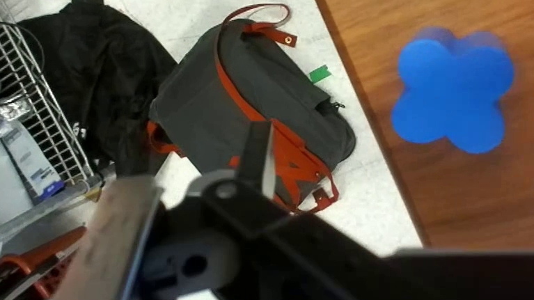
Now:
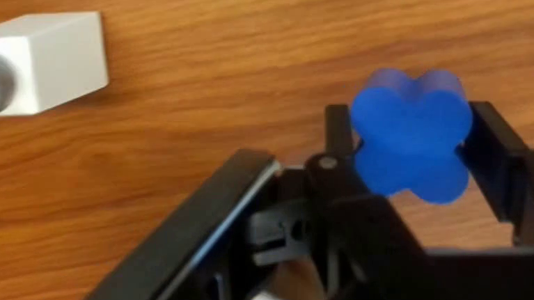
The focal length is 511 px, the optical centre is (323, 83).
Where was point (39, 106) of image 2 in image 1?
out of view
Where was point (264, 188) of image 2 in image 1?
on the gripper
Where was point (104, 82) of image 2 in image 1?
out of view
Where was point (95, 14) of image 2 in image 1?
out of view
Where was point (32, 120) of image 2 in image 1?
out of view
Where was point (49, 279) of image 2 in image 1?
out of view
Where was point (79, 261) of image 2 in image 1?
out of view
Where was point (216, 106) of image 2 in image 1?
out of view
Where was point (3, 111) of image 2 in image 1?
out of view
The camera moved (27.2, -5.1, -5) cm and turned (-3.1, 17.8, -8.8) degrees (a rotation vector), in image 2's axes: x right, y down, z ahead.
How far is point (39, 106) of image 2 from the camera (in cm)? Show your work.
Match in image 1: out of view, so can't triangulate
Estimated depth ~ 19.7 cm
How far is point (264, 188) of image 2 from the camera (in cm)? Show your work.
Match in image 1: it moves with the camera, so can't triangulate
Estimated depth ~ 11.5 cm
